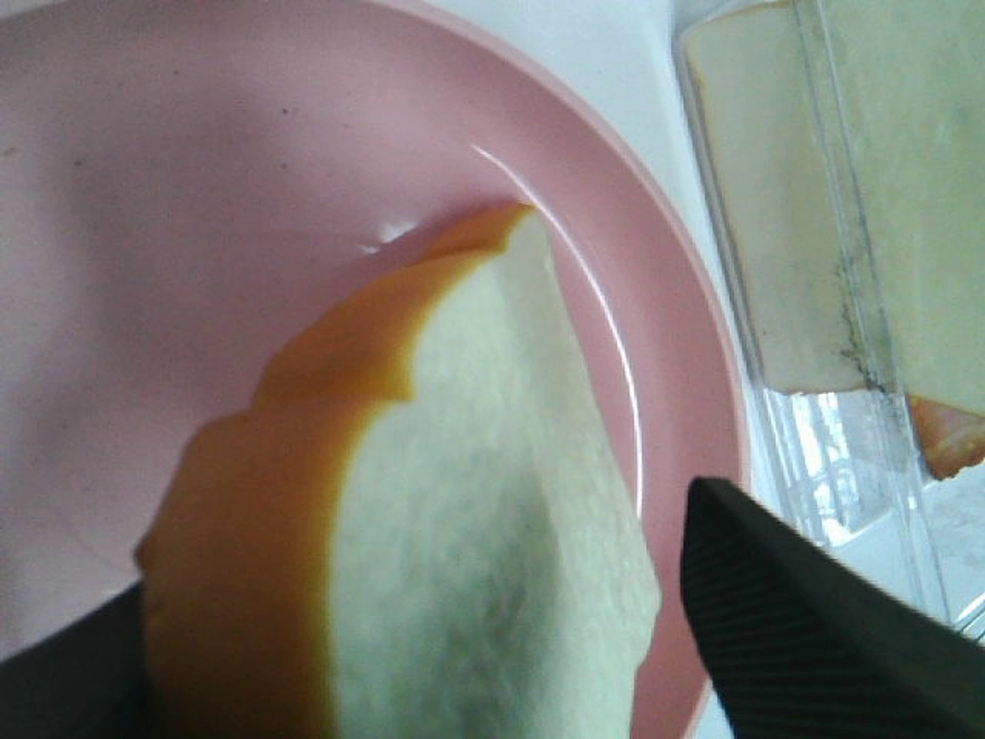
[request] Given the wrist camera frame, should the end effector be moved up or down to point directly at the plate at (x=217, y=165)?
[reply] up
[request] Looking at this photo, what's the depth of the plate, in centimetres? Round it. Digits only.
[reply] 15
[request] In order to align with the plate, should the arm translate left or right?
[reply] left
